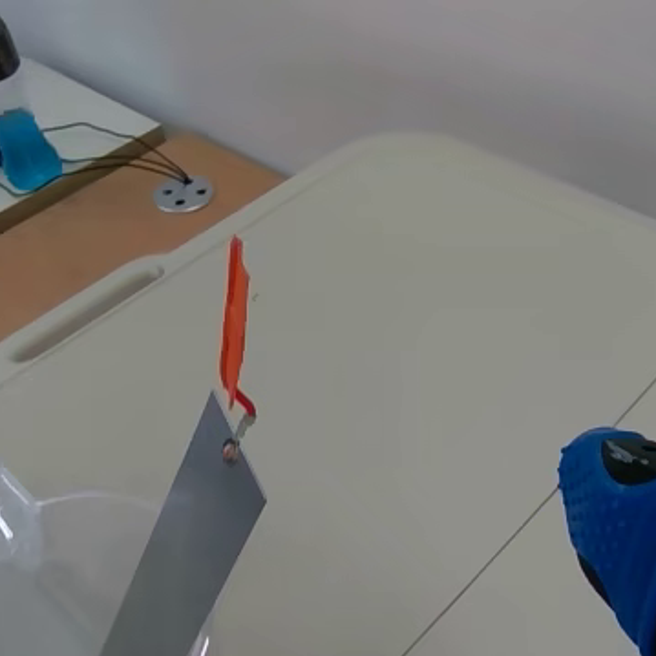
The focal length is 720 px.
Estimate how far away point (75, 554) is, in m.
0.244
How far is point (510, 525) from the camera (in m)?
0.315
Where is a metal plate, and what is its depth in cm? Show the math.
Location: (176, 196)
Edge pixels: (154, 199), (212, 191)
Size in the image = √((212 − 154)² + (199 − 191)²) = 59 px
Real size ≈ 7.2 cm
Depth = focal length × real size ÷ size in the image = 720 × 7.2 ÷ 59 = 87.9 cm
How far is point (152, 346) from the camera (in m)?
0.399
